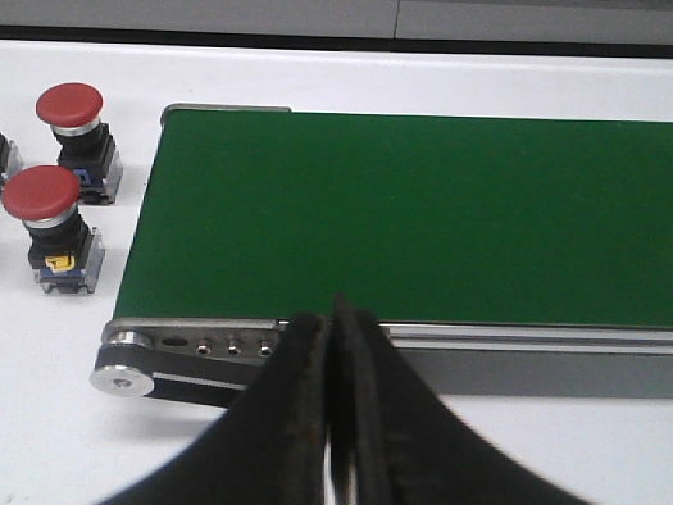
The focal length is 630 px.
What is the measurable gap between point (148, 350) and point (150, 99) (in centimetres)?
27.4

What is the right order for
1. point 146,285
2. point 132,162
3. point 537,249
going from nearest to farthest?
point 146,285 < point 537,249 < point 132,162

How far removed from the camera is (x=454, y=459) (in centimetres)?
6.8

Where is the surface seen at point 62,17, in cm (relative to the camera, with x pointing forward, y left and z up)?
(52.1, 23.2, 19.9)

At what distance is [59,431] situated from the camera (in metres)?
0.327

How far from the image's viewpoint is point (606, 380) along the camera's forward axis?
0.359 metres

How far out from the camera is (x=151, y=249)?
12.44 inches

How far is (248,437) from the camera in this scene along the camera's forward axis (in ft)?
0.240

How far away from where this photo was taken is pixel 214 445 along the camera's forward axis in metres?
0.071

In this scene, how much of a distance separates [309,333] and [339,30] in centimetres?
47.7

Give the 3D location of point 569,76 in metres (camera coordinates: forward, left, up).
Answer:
(0.536, -0.200, 0.151)

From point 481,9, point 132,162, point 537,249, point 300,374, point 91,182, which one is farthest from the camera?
point 481,9

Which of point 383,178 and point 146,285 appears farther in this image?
point 383,178

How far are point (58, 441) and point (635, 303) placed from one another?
0.292 metres

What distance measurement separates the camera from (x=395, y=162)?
36.2 cm

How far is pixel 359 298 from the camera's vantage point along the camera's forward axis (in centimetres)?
30.3

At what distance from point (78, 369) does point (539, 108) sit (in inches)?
15.27

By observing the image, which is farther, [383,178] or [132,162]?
[132,162]

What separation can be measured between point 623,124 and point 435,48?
0.695 feet

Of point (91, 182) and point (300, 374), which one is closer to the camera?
point (300, 374)

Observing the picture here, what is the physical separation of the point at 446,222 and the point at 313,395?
0.259 m

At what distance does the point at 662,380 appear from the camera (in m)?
0.360

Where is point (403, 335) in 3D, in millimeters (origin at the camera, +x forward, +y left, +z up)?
(299, -31, -39)
